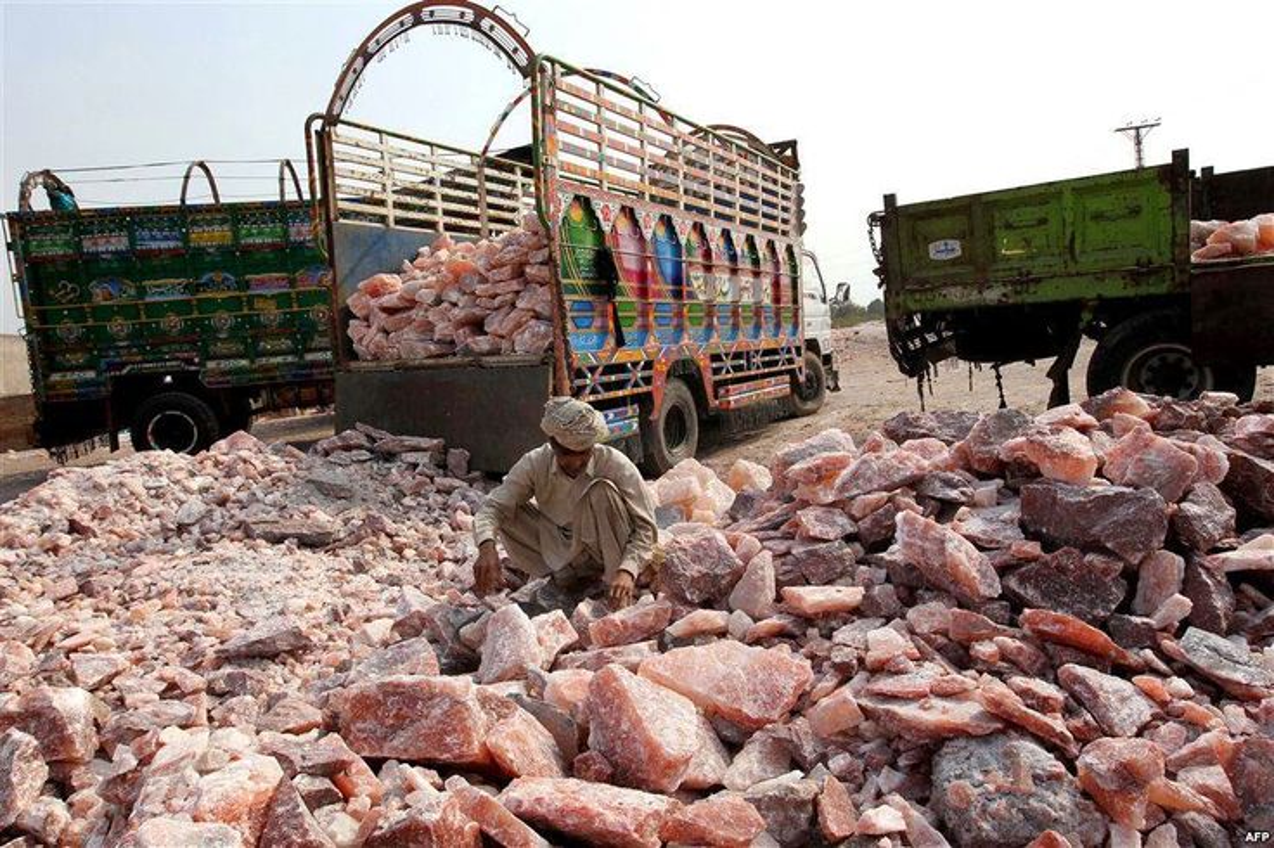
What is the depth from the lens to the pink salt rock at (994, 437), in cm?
363.5
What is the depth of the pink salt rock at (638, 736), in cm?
221.7
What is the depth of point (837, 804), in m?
2.041
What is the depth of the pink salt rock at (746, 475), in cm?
498.2
